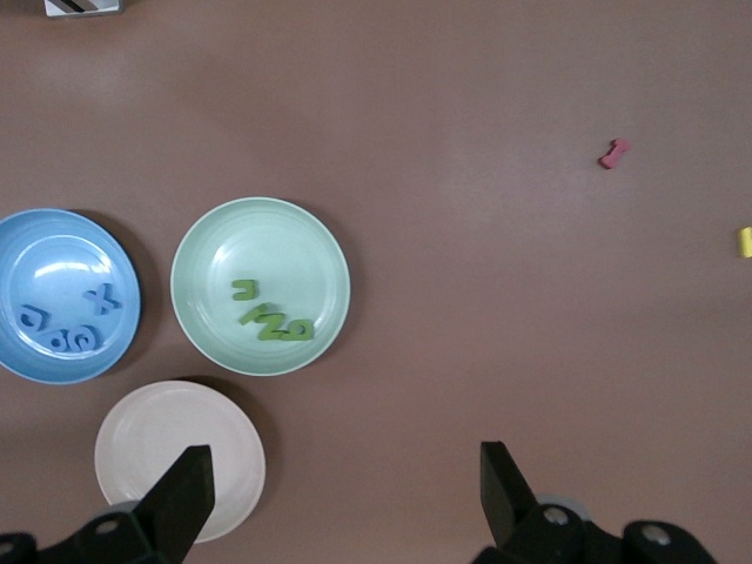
Q1. What does the arm have to do, in the gripper's frame, to bring its fingertips to the green plate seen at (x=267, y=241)?
A1. left: 112 millimeters, up: 66 millimeters, forward: 362 millimeters

